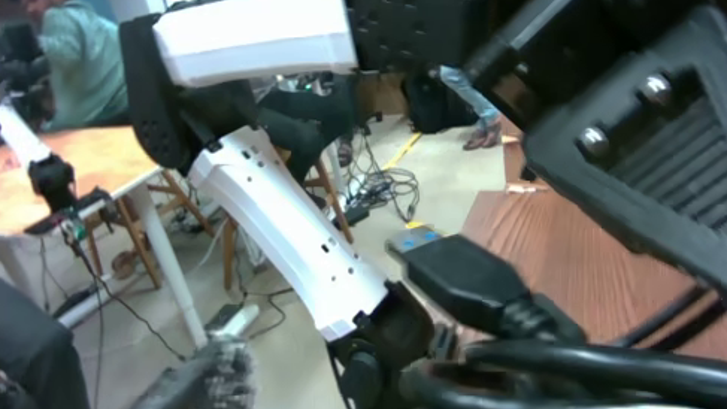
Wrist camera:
How far back from the lens is point 303,388 in m? Digits only.
=> 1.73
How far back from the lens is point 272,90 in m? Digits only.
=> 2.01
How far back from the lens is point 239,282 in m? Digits only.
=> 2.38
How far back from the lens is point 491,206 in m? Digits only.
=> 0.90
How far back from the lens is point 317,251 in m? Digits only.
=> 0.42
How far back from the lens is point 184,57 in m? Digits only.
=> 0.36
